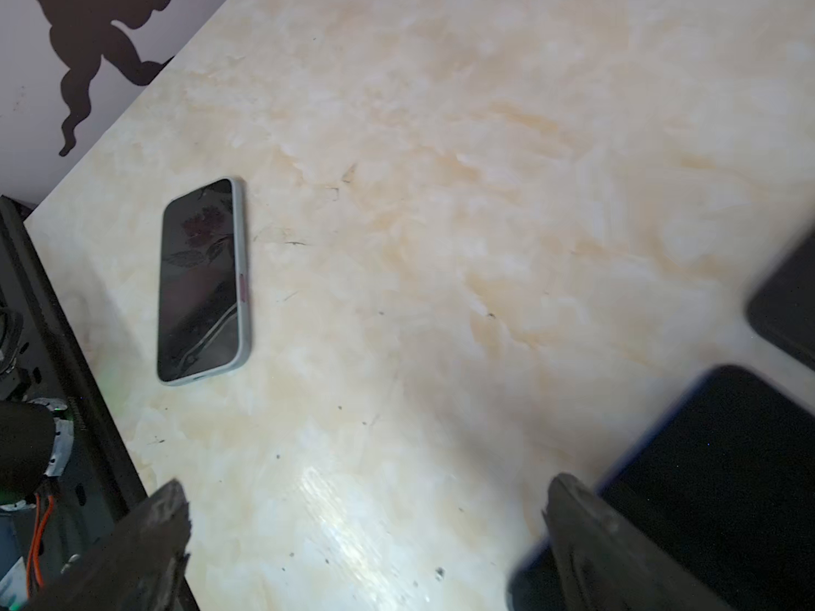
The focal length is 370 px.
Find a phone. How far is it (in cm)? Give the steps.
Position in the image: (204, 301)
Edge pixels: (203, 186), (203, 377)
Apparent size = 377 - 186 = 191 px
True size: about 14.9 cm
Distance from the camera = focal length * true size / apparent size = 370 * 14.9 / 191 = 28.9 cm
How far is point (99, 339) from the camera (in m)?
0.305
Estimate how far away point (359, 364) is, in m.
0.228
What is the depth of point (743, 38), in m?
0.219
